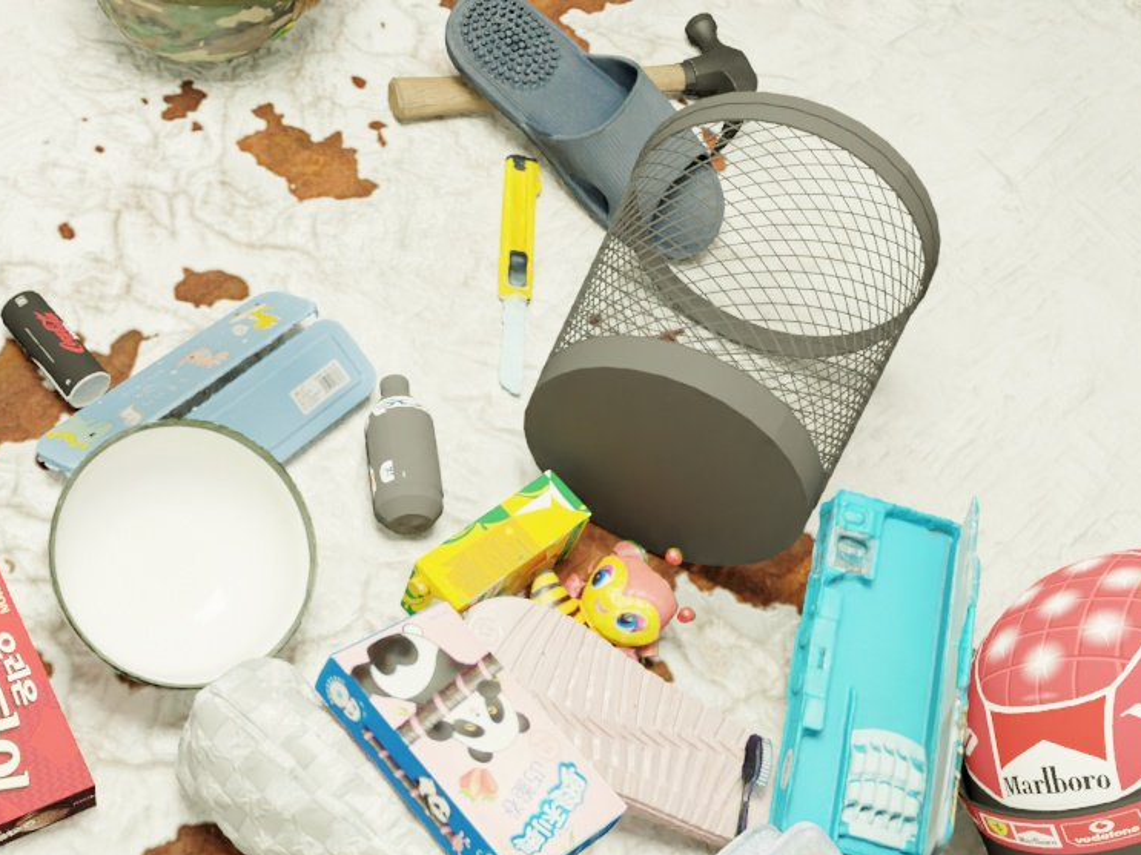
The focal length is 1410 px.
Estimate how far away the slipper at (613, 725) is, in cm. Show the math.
Edges: (464, 615), (769, 804)
Actual size across the view ≈ 21.5 cm
Apparent size = √((769 − 464)² + (804 − 615)²) = 359 px
Depth = focal length × actual size / apparent size = 1410 × 21.5 / 359 = 84.4 cm
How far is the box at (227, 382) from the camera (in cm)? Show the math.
Edges: (56, 472), (313, 305)
Actual size across the view ≈ 19.7 cm
Apparent size = √((313 − 56)² + (472 − 305)²) = 306 px
Depth = focal length × actual size / apparent size = 1410 × 19.7 / 306 = 90.8 cm
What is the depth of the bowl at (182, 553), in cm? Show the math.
Edges: (184, 418), (184, 690)
Actual size across the view ≈ 15.8 cm
Apparent size = 690 − 418 = 272 px
Depth = focal length × actual size / apparent size = 1410 × 15.8 / 272 = 81.9 cm
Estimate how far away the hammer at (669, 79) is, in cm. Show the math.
Edges: (391, 112), (742, 51)
Actual size across the view ≈ 28.5 cm
Apparent size = √((742 − 391)² + (112 − 51)²) = 356 px
Depth = focal length × actual size / apparent size = 1410 × 28.5 / 356 = 112.9 cm
